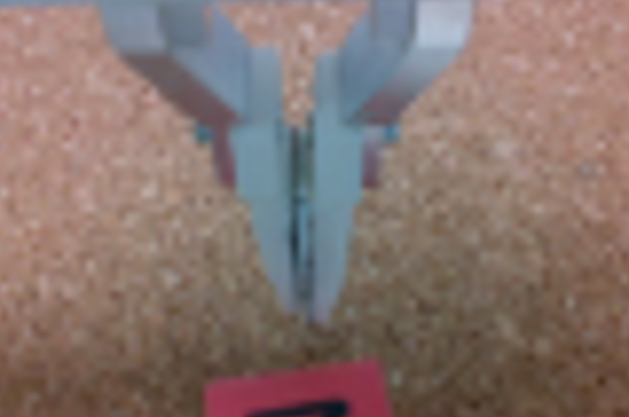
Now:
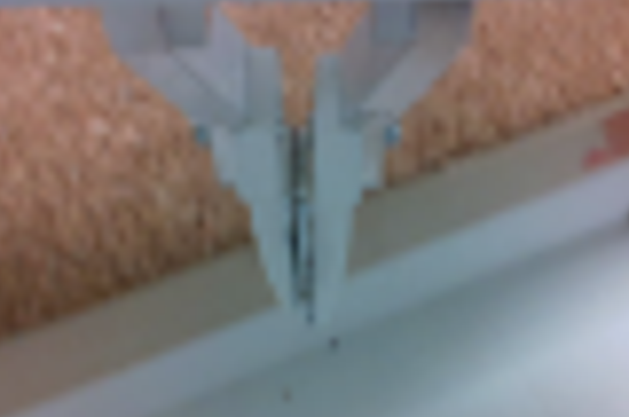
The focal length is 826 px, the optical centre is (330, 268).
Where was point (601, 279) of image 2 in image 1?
out of view
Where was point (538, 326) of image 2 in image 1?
out of view
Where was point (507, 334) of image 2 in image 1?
out of view
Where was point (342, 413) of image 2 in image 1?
out of view
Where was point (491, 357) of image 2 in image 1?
out of view
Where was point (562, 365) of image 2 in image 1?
out of view
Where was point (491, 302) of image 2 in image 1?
out of view
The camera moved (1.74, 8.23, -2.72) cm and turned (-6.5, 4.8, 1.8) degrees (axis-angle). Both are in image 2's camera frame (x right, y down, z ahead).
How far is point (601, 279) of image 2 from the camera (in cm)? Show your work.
Match in image 1: out of view, so can't triangulate
Estimated depth ≈ 31.3 cm
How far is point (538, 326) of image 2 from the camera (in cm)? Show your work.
Match in image 1: out of view, so can't triangulate
Estimated depth ≈ 30.3 cm
